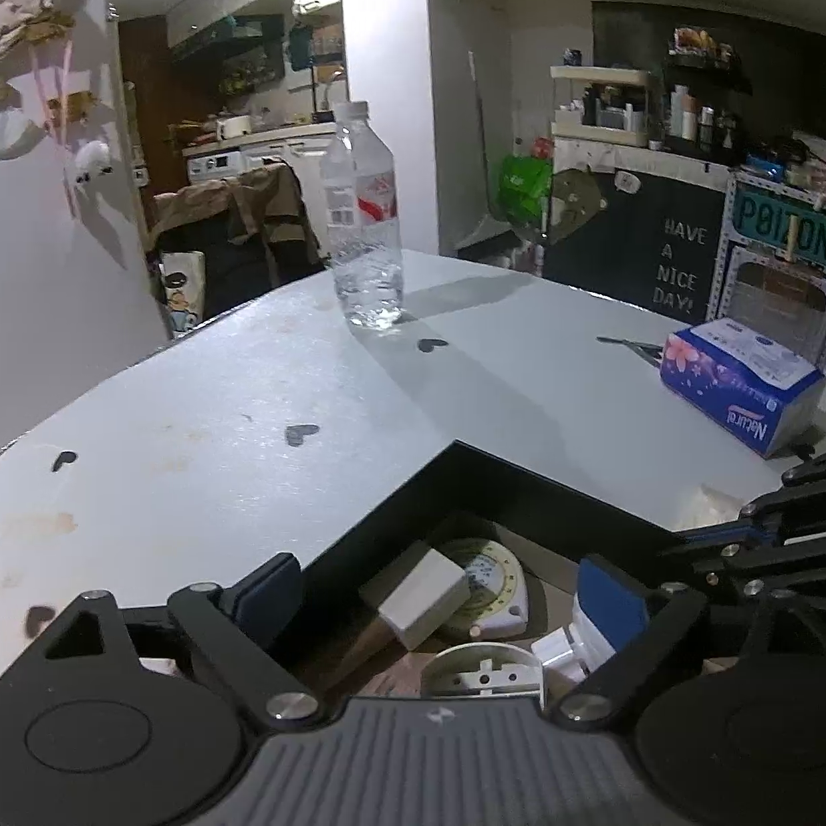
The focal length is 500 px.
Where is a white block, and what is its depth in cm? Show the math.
Position in the image: (420, 589)
Edges: (393, 561), (444, 620)
Apparent size = √((444 - 393)² + (620 - 561)²) = 78 px
Real size ≈ 3.4 cm
Distance from the camera = focal length · real size / apparent size = 500 · 3.4 / 78 = 21.8 cm
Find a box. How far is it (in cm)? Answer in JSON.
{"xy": [732, 371], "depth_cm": 32.0}
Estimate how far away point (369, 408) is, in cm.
37.6
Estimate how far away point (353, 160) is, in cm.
38.7
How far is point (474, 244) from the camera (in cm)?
188.3
